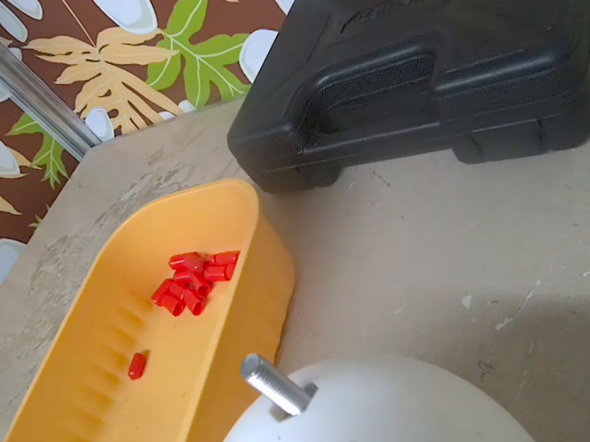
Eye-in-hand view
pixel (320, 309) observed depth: 314 mm
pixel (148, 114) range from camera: 710 mm
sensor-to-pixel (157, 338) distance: 384 mm
